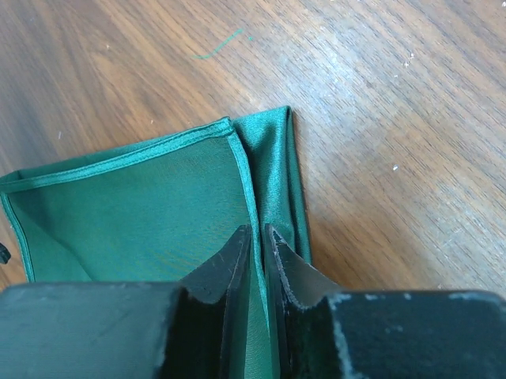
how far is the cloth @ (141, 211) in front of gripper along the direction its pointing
0.040 metres

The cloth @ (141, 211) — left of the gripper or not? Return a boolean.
true

